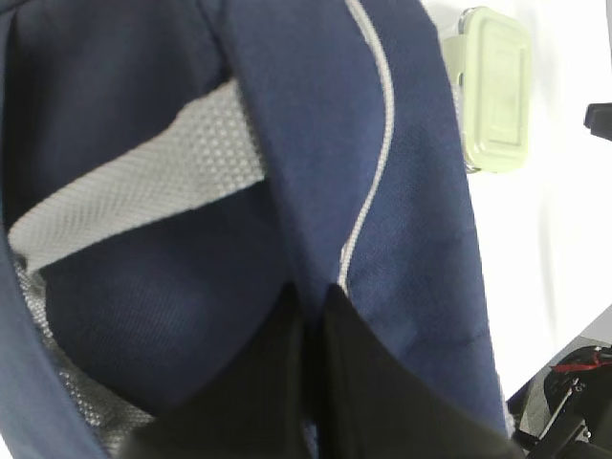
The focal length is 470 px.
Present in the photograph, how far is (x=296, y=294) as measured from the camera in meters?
0.110

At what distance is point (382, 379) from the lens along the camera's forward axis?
7.6 cm

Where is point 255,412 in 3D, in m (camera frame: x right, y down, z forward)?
(-0.007, 0.027, 0.064)

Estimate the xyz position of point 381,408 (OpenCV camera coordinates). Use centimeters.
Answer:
(1.0, 2.7, 6.6)

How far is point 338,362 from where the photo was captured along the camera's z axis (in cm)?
8.1

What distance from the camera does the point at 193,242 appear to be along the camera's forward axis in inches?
4.61

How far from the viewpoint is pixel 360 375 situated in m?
0.077

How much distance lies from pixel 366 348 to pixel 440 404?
0.065 feet

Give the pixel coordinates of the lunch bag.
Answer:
(382, 191)

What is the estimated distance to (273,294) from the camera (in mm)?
117

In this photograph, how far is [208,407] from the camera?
0.212ft

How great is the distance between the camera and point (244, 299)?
0.387ft
